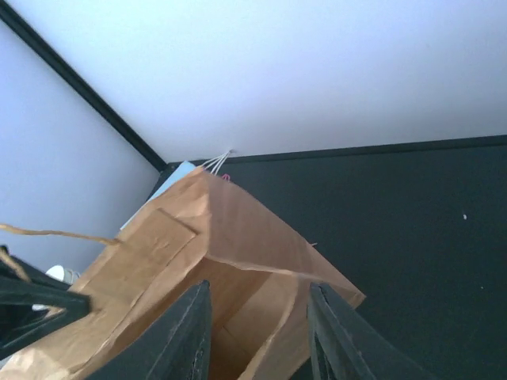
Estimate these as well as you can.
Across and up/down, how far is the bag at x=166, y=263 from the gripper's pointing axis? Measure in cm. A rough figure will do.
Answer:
Go 7 cm left and 8 cm down.
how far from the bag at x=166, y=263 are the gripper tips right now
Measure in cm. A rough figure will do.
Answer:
Distance is 16 cm.
